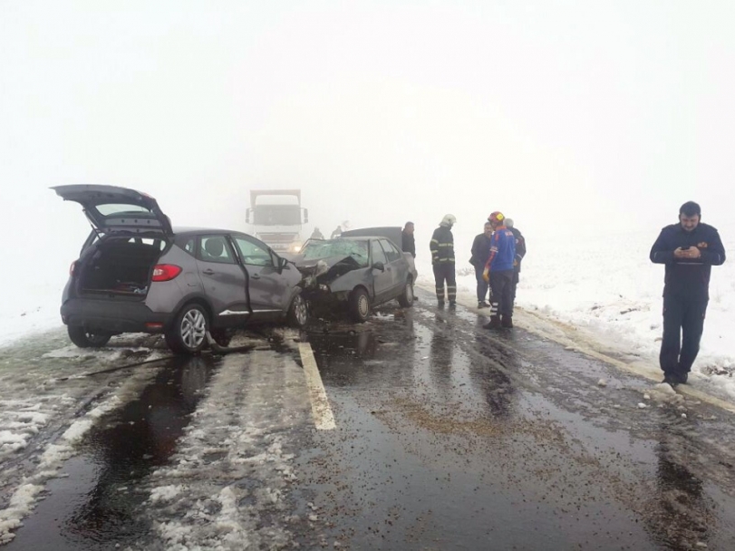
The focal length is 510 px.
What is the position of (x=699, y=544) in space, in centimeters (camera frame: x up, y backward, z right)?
(-134, -250, 165)

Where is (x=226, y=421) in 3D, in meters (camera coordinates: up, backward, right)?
(-1.18, -4.09, -1.14)

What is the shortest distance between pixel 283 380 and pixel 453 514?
2947mm

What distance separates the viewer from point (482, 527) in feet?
8.59

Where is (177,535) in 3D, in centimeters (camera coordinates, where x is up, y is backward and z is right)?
(-129, -252, -94)

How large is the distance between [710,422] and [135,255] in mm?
6525

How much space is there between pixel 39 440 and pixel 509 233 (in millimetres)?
7519

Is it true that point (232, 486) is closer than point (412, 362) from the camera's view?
Yes

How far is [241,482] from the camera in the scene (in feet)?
10.0

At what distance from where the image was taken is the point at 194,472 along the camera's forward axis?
320cm

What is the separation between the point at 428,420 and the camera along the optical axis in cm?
422

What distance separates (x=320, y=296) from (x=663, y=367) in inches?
208

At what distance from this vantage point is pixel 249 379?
5358 millimetres

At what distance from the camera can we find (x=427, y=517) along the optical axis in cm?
272

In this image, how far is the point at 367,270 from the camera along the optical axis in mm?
9446

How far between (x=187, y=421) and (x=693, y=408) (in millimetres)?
4421

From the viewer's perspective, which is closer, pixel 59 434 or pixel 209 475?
pixel 209 475

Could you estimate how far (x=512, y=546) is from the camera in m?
2.46

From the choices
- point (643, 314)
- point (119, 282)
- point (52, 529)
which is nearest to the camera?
point (52, 529)

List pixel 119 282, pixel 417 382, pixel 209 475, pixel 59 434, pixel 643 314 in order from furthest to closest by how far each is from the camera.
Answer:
pixel 643 314, pixel 119 282, pixel 417 382, pixel 59 434, pixel 209 475

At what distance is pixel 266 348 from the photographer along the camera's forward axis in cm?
695

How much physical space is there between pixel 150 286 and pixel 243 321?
5.07 ft

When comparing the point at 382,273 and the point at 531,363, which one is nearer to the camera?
the point at 531,363
